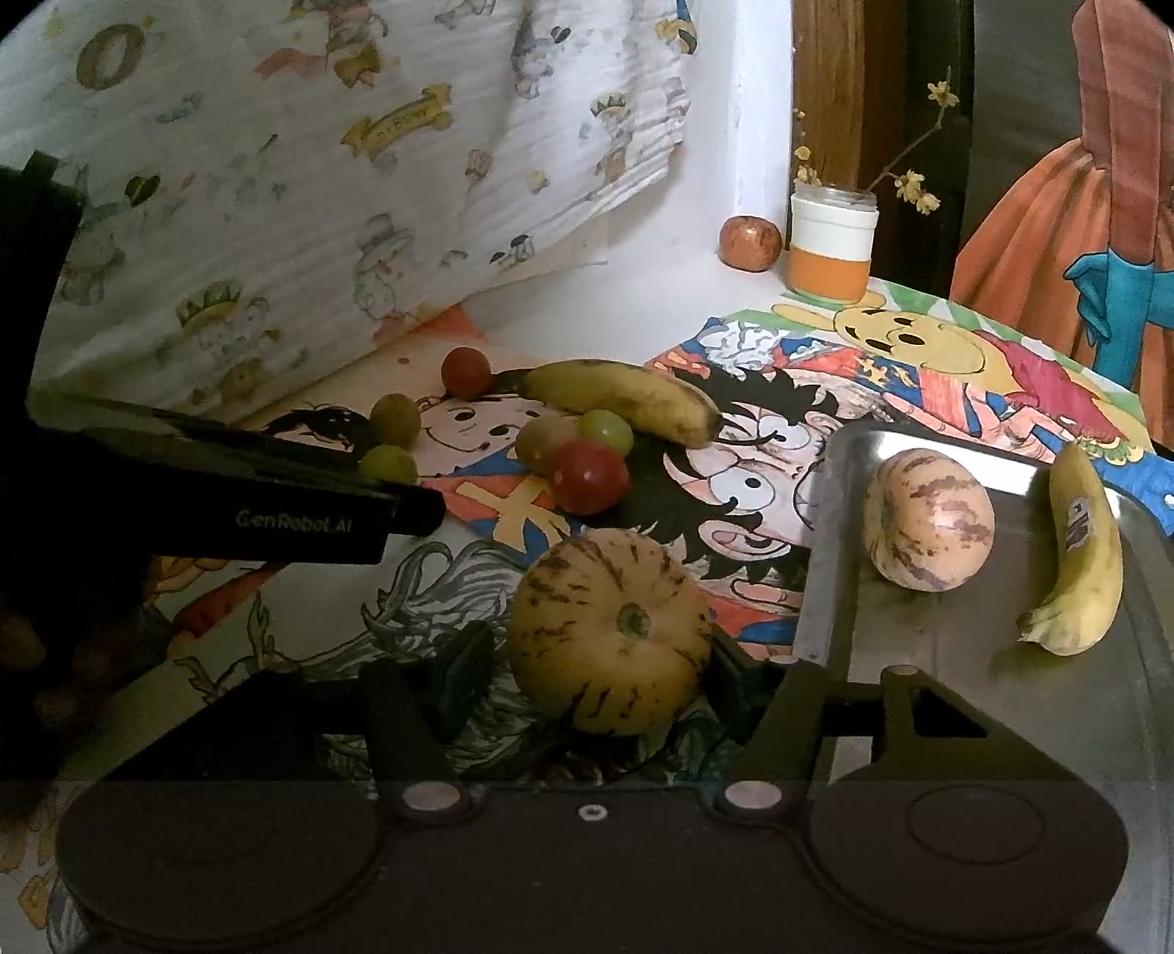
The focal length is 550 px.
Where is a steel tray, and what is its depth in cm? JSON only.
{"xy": [830, 529], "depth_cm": 19.6}
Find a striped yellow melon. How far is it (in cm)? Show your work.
Location: (611, 632)
Edge pixels: (512, 599), (706, 665)
Size in pixels = √((706 - 512)² + (665 - 599)²) = 205 px
True size ≈ 4.6 cm
Depth = focal length × true size / size in pixels = 550 × 4.6 / 205 = 12.3 cm
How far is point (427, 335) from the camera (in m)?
0.344
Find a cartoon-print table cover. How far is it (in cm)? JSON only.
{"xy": [734, 470], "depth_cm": 24.7}
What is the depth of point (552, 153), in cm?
33.0
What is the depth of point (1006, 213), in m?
0.486
